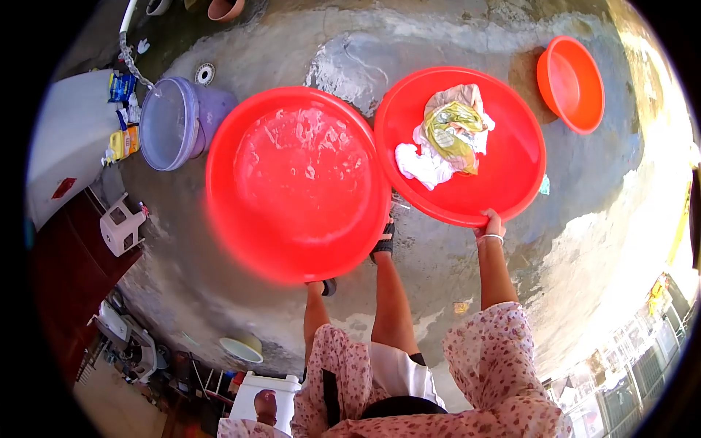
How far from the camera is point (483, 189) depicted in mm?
618

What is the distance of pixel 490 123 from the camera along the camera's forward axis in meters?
0.66

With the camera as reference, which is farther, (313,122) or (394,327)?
(313,122)

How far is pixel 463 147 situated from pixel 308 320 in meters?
0.81

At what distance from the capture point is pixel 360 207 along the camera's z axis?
87.3cm

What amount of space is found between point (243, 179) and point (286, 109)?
34.0cm

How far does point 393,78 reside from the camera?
68.7cm

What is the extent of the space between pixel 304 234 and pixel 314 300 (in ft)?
0.93

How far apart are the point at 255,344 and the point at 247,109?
1.57 m

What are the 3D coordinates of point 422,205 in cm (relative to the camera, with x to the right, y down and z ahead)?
(13.2, -3.2, 51.9)

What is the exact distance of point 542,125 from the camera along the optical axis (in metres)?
0.72

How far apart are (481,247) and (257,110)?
0.79 m

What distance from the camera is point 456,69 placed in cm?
53.3

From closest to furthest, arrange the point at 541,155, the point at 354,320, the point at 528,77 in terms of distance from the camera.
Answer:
1. the point at 541,155
2. the point at 528,77
3. the point at 354,320

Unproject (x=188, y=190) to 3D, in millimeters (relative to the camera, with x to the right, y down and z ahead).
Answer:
(-843, -134, 820)

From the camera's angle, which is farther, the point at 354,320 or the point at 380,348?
the point at 354,320

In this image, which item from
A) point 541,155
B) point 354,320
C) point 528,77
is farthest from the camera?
point 354,320

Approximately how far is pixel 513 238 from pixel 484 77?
0.80 metres

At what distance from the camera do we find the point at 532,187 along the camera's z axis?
487 mm

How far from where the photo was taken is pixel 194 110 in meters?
0.45

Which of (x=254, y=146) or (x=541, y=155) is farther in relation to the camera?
(x=254, y=146)

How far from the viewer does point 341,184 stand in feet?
2.69

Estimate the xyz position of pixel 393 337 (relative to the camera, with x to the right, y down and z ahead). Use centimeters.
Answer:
(6.8, 29.9, 51.0)
